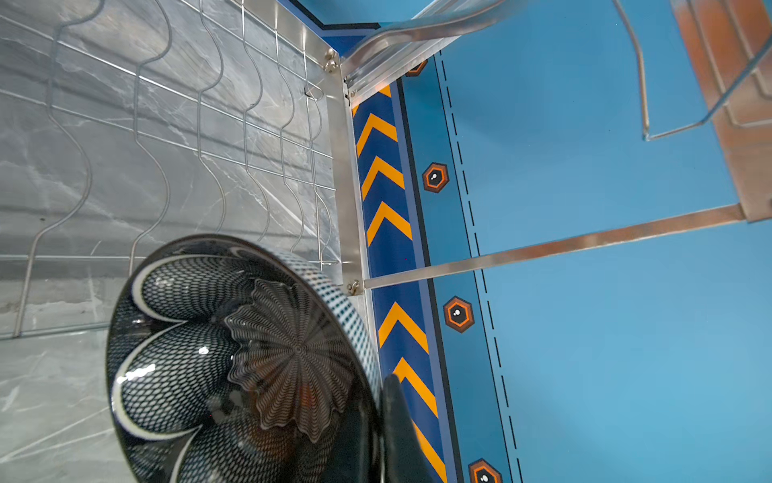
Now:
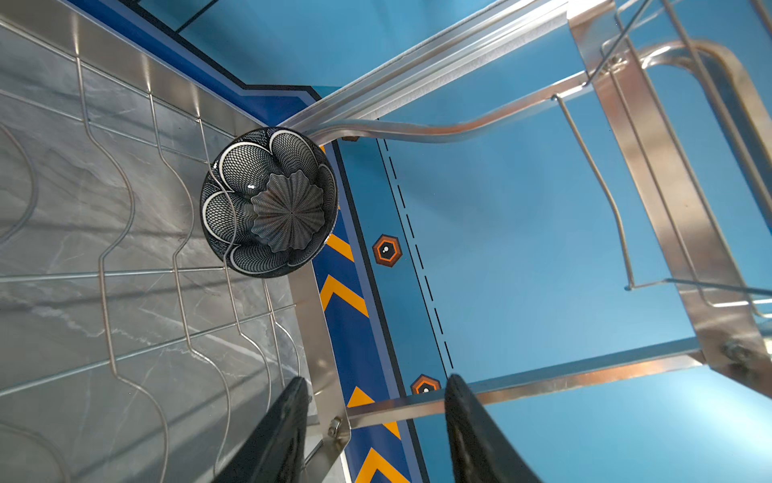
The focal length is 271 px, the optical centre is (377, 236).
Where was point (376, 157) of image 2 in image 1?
[435, 89]
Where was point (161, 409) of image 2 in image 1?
[230, 216]
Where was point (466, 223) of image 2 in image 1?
[517, 146]
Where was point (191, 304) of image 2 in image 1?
[259, 167]
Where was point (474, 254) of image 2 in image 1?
[523, 177]
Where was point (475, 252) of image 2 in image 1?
[524, 176]
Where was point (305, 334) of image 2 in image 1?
[340, 213]
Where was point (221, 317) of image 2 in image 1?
[281, 187]
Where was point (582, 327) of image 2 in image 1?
[648, 258]
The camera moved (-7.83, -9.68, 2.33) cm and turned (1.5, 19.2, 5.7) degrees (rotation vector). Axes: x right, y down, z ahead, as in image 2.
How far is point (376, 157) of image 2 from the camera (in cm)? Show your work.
In image 1: (435, 89)
Lens distortion: small, but non-square pixels can throw off triangulation
Estimated depth ≈ 42.7 cm
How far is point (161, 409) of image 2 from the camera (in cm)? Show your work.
In image 1: (230, 216)
Lens distortion: small, but non-square pixels can throw off triangulation
Estimated depth ≈ 17.4 cm
